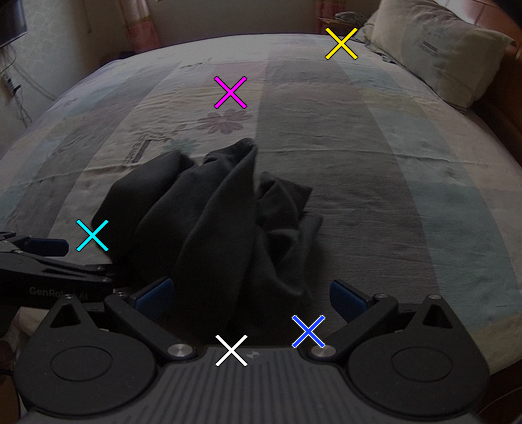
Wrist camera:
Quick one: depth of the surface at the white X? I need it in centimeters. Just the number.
5.8
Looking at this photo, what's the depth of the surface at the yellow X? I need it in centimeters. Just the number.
92.6
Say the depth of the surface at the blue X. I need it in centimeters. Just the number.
20.9
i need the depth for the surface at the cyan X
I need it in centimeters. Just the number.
30.1
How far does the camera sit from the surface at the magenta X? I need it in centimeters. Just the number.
52.1
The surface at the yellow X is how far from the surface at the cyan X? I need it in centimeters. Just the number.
132.3
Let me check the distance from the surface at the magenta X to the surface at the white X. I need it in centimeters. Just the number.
58.1
